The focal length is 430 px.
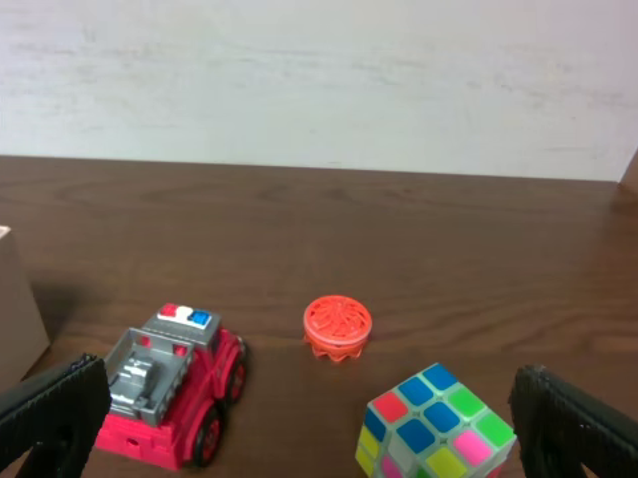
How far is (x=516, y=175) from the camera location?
651 mm

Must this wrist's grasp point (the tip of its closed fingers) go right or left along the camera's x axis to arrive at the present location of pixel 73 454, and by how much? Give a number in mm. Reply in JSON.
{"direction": "left", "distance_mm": 45}

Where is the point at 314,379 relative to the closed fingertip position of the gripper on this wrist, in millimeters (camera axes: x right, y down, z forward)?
(0, 65, 213)

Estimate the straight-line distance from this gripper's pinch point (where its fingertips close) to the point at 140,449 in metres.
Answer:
0.169

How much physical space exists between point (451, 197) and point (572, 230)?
0.148m

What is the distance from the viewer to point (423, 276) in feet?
1.391

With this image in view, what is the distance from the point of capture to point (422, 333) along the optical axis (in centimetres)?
35.7

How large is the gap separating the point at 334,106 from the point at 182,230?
259mm

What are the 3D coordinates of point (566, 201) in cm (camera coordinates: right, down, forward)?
(34.1, -5.2, 60.1)

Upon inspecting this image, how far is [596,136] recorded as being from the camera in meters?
0.622

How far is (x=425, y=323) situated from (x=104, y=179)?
421mm

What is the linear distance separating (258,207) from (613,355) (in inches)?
14.53

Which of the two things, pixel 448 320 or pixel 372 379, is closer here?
pixel 372 379

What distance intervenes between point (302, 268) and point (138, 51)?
33.5cm

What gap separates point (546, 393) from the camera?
8.4 centimetres

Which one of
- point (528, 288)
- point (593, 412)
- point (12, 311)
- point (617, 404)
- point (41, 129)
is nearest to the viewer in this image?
point (593, 412)

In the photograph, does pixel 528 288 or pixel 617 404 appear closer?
pixel 617 404

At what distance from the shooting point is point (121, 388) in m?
0.201

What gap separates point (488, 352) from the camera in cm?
34.6

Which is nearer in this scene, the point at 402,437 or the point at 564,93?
the point at 402,437

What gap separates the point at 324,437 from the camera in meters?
0.271

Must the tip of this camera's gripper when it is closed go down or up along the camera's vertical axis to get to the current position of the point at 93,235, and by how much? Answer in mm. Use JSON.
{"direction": "up", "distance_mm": 38}

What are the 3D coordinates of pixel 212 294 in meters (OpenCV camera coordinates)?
(-0.094, 0.048, 0.374)

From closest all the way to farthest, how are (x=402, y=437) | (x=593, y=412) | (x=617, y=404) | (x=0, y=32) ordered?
(x=593, y=412)
(x=402, y=437)
(x=617, y=404)
(x=0, y=32)

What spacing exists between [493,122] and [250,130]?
333 millimetres

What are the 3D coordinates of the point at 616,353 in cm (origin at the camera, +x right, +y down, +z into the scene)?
(24.3, 9.4, 35.8)

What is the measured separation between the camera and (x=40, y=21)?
47.9 cm
